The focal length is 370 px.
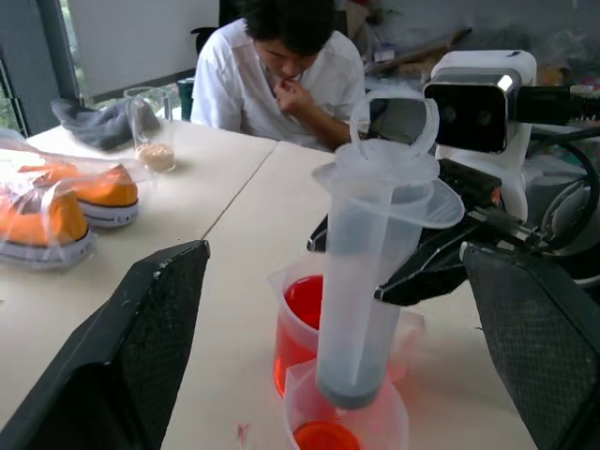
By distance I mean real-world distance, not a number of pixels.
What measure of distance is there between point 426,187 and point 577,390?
0.086 meters

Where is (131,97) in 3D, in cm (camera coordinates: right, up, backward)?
(-25.3, 19.5, -54.9)

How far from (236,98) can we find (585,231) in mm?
869

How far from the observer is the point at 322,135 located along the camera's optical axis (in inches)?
39.62

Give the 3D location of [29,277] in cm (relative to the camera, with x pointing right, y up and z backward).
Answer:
(-26.9, -5.1, -36.1)

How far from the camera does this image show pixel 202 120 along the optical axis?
97.8 cm

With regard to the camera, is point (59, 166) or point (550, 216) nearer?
point (550, 216)

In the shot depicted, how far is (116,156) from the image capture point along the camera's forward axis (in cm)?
60.7

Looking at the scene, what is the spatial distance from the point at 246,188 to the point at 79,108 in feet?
1.122

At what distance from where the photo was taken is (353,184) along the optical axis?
0.440ft

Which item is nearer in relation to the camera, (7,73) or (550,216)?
(550,216)

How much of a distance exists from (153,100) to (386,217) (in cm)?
53.4

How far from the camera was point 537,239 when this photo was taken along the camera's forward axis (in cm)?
15.3

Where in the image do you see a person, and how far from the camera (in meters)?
[282, 67], 0.877 meters

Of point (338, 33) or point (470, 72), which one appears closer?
point (470, 72)

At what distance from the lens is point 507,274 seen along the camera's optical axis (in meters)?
0.080

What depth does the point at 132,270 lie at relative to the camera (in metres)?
0.076

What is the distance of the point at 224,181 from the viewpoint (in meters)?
0.589
